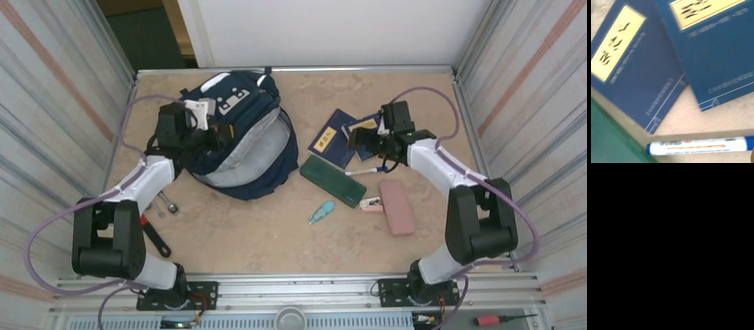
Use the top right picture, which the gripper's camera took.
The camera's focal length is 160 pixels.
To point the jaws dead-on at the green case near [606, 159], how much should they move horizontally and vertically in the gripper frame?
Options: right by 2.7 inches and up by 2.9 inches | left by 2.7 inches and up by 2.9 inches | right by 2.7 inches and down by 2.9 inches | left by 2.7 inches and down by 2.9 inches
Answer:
left by 2.7 inches and down by 2.9 inches
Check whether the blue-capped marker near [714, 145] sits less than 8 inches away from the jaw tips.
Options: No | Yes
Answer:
Yes
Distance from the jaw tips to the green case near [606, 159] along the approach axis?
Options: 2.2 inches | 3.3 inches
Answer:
2.2 inches
